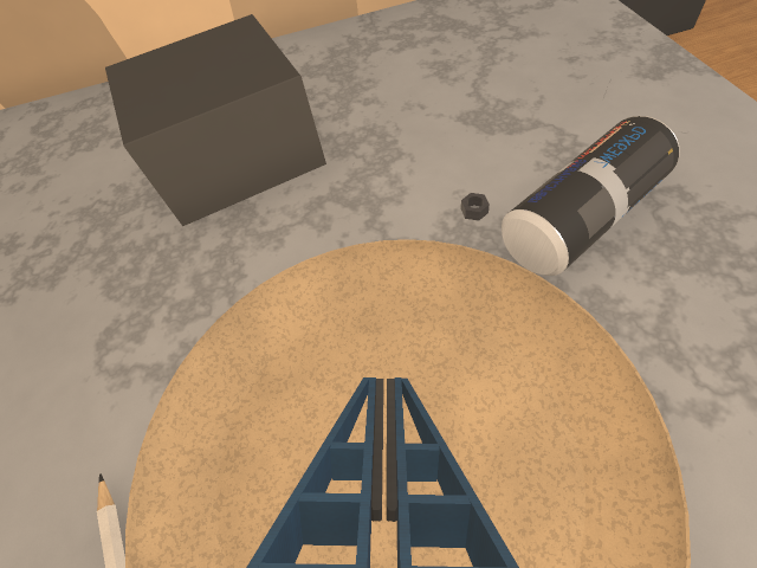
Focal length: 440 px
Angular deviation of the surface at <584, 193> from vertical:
74 degrees
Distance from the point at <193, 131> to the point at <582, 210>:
28.1cm
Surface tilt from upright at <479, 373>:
90 degrees
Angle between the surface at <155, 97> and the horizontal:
0 degrees
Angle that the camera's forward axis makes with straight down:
35 degrees
